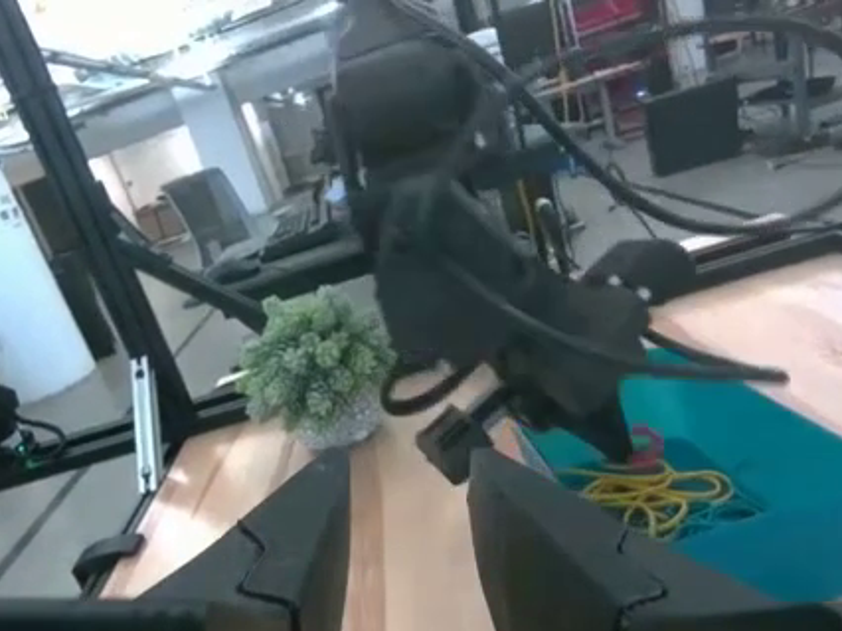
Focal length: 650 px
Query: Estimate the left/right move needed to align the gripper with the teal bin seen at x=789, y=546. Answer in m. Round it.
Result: 0.18 m to the right or so.
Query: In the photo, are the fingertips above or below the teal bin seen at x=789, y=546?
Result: The fingertips appear above the teal bin seen at x=789, y=546 in the photo.
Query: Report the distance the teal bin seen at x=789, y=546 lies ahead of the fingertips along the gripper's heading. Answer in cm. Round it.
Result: Estimated 13 cm.
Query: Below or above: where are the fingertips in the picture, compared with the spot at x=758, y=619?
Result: The fingertips appear above the spot at x=758, y=619 in the picture.
